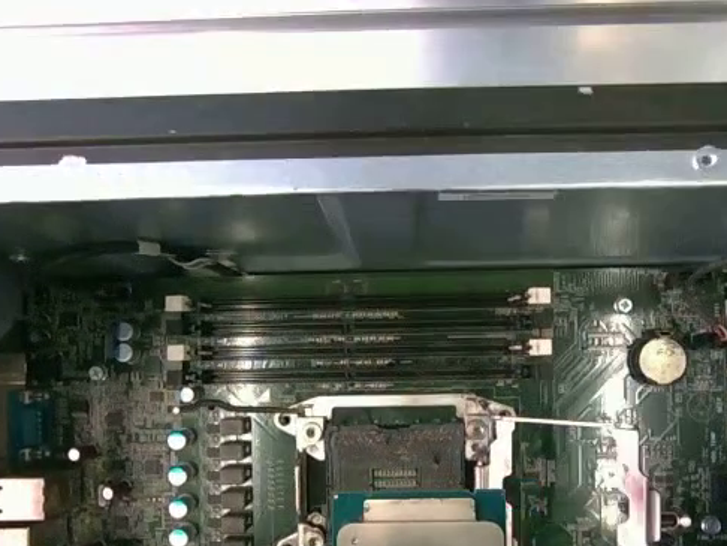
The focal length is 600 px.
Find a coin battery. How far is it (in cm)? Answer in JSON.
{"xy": [657, 358], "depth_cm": 24.8}
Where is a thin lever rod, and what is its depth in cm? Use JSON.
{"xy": [567, 424], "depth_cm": 25.3}
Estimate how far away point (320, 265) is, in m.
0.25
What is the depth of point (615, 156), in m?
0.11
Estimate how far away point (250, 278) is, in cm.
25.7
